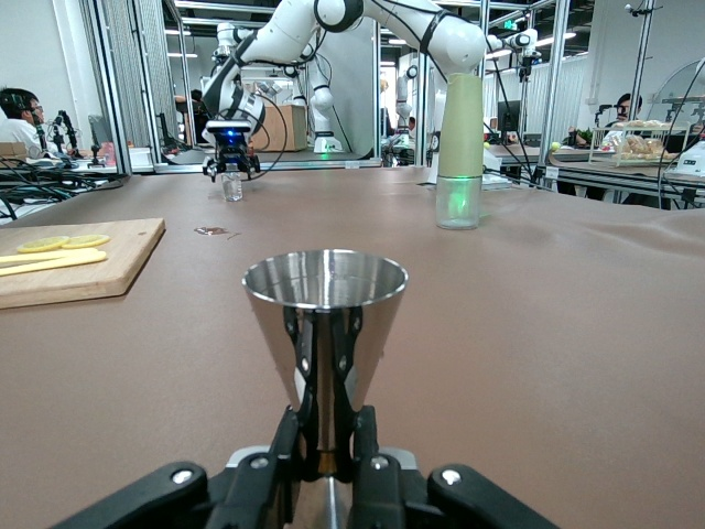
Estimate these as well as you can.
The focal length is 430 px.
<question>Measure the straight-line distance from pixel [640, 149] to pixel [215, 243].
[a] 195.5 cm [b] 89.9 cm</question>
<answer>a</answer>
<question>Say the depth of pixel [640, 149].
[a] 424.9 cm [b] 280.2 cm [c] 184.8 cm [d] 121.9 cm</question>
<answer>c</answer>
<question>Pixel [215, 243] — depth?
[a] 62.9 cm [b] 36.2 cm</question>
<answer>a</answer>
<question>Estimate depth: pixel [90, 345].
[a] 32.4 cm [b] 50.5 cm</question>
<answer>a</answer>
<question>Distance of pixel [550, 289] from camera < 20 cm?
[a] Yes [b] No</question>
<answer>b</answer>
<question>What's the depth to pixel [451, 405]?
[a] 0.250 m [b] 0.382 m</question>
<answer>a</answer>
